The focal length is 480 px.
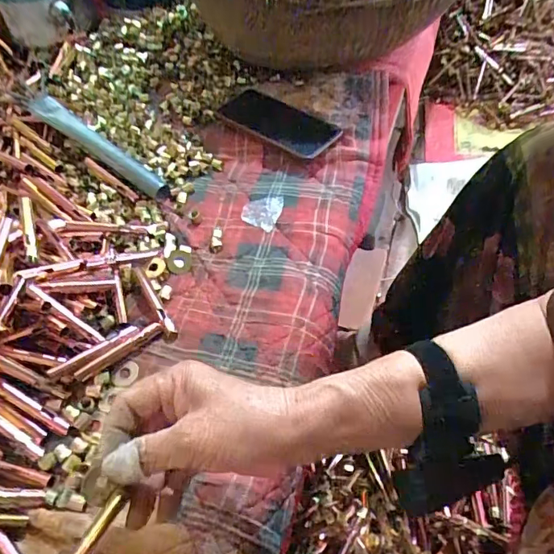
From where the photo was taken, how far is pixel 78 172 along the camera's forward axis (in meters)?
0.57

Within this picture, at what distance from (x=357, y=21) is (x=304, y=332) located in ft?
1.25

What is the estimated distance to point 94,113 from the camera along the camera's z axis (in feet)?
2.06

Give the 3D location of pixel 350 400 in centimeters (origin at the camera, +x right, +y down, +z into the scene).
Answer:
(4.5, 7.6, 29.6)

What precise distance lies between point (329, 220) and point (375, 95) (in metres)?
0.26

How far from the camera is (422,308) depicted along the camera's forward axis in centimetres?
54.7

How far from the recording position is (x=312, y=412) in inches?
11.28

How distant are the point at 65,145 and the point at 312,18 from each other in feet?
1.11

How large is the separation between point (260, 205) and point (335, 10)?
228mm

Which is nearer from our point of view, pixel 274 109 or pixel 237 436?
pixel 237 436

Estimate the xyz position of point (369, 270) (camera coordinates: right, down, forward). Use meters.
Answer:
(0.208, -0.015, 1.084)

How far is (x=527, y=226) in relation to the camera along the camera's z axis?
0.41 meters

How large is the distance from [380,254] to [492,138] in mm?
620

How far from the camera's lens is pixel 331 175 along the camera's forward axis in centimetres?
56.9

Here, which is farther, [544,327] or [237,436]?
[544,327]

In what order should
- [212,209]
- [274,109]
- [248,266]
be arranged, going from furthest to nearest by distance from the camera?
[274,109] > [212,209] > [248,266]

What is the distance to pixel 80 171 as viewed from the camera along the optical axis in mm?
571

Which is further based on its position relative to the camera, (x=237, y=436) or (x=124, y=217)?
(x=124, y=217)

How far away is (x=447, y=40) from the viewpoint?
1635 mm

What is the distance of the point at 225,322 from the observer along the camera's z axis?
17.88 inches

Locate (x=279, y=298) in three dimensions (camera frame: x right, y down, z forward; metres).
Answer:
(0.003, 0.020, 0.459)

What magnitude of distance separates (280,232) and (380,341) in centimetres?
18.9

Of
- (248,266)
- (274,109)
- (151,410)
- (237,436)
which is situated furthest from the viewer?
(274,109)
